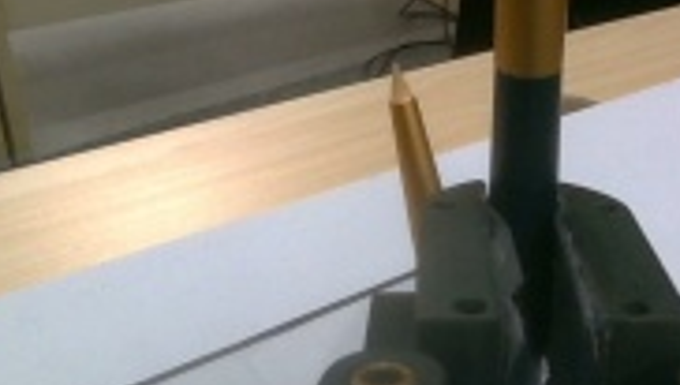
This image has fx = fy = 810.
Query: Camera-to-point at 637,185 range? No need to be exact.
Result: approximately 0.35 meters
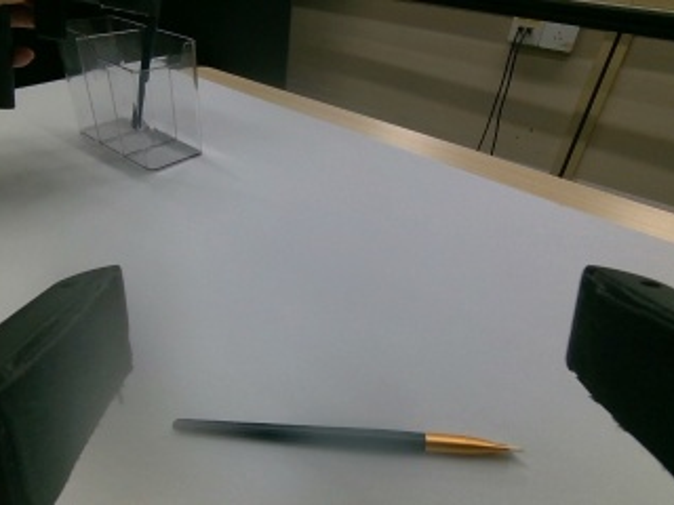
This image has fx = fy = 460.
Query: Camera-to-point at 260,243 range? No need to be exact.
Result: approximately 0.32 meters
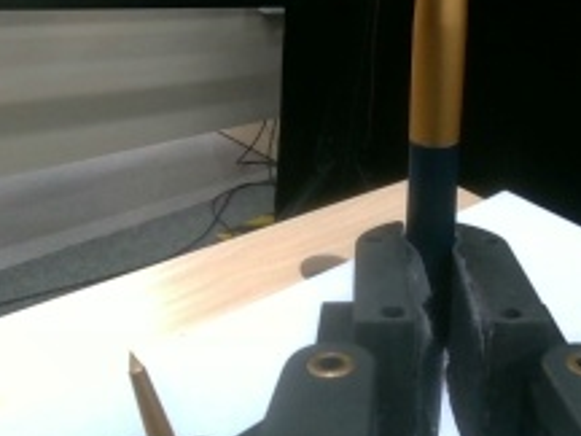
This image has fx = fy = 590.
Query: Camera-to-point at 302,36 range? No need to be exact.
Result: approximately 1.39 meters
